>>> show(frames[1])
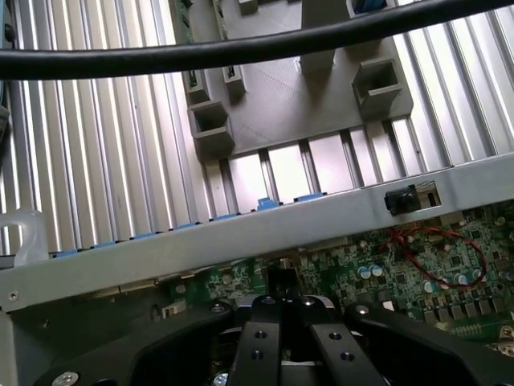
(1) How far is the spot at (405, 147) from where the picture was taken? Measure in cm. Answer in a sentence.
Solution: I'd estimate 29.1 cm.
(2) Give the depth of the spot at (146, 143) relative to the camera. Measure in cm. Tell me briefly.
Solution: Around 31.8 cm.
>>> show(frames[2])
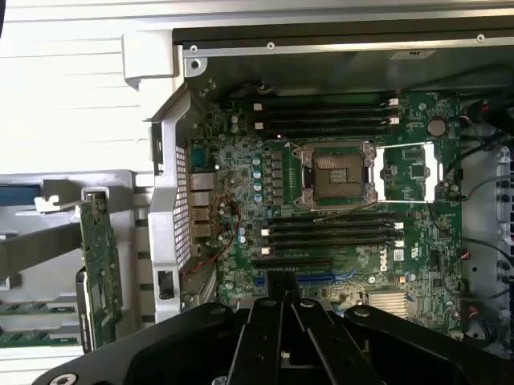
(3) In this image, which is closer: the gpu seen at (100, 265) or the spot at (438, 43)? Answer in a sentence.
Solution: The closer one is the spot at (438, 43).
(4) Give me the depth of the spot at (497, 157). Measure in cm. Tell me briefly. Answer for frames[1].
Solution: Close to 11.6 cm.
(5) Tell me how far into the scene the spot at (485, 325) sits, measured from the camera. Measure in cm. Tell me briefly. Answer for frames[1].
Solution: Around 24.3 cm.
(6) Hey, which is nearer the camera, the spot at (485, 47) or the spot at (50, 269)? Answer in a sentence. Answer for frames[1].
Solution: The spot at (50, 269) is in front.
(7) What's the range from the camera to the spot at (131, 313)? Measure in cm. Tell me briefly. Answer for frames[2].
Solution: Somewhere near 37.4 cm.
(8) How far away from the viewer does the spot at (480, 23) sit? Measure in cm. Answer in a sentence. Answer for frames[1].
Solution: Its depth is about 29.9 cm.
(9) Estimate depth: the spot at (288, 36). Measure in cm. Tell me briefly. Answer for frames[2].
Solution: Around 20.5 cm.
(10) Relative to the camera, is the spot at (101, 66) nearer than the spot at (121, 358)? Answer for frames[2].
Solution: no
